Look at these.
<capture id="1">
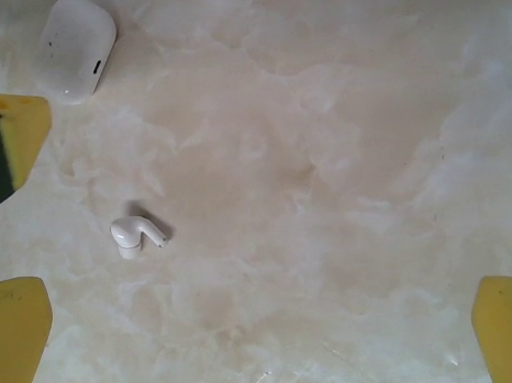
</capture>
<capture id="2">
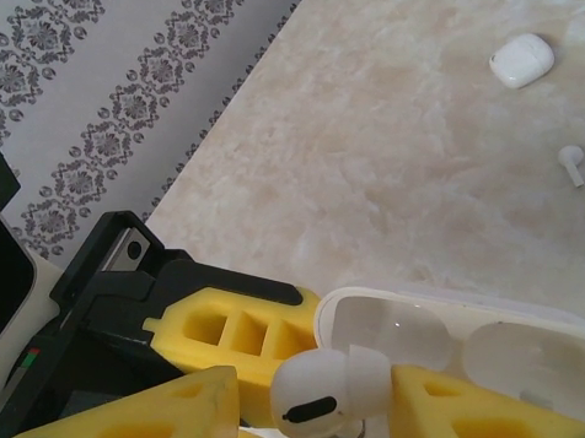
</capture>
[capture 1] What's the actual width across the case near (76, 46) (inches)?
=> approximately 1.6 in
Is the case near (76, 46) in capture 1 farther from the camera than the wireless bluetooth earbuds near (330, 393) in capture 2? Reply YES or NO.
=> YES
